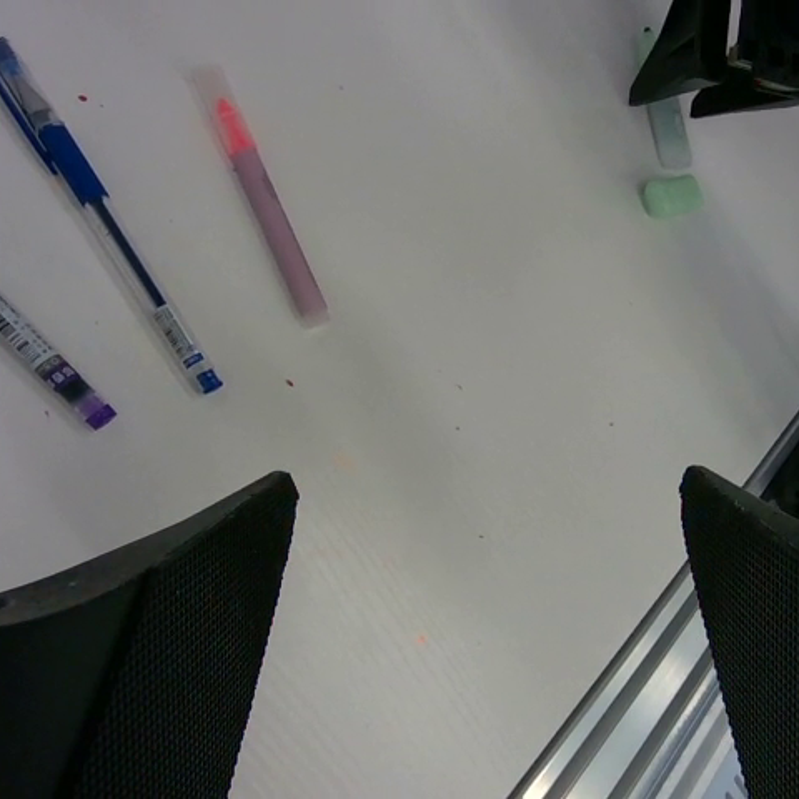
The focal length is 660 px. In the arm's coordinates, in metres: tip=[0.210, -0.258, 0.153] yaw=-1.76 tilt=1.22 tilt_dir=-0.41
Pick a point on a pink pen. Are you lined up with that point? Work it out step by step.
Pink pen: pixel (235, 137)
Where the gripper would land if lowered straight down: (308, 531)
Error right in the image ≈ -0.048 m
Error up in the image ≈ 0.165 m
Image right, in the arm's axes = (cos(yaw), sin(yaw)) = (cos(-1.76), sin(-1.76)) = (-0.188, -0.982)
Image up, in the arm's axes = (-sin(yaw), cos(yaw)) = (0.982, -0.188)
Move = error right × image right + error up × image up = -0.048 × (-0.188, -0.982) + 0.165 × (0.982, -0.188) = (0.171, 0.016) m
Target = tip + move = (0.210, -0.258) + (0.171, 0.016) = (0.381, -0.242) m
Length of the move = √(0.171² + 0.016²) = 0.172 m
Lined up (within 0.02 m)? 0.172 ≥ 0.02, so no
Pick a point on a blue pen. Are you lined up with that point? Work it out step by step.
Blue pen: pixel (50, 137)
Where the gripper would land if lowered straight down: (308, 531)
Error right in the image ≈ -0.111 m
Error up in the image ≈ 0.138 m
Image right, in the arm's axes = (cos(yaw), sin(yaw)) = (cos(-1.76), sin(-1.76)) = (-0.188, -0.982)
Image up, in the arm's axes = (-sin(yaw), cos(yaw)) = (0.982, -0.188)
Move = error right × image right + error up × image up = -0.111 × (-0.188, -0.982) + 0.138 × (0.982, -0.188) = (0.156, 0.083) m
Target = tip + move = (0.210, -0.258) + (0.156, 0.083) = (0.366, -0.175) m
Length of the move = √(0.156² + 0.083²) = 0.177 m
Lined up (within 0.02 m)? 0.177 ≥ 0.02, so no
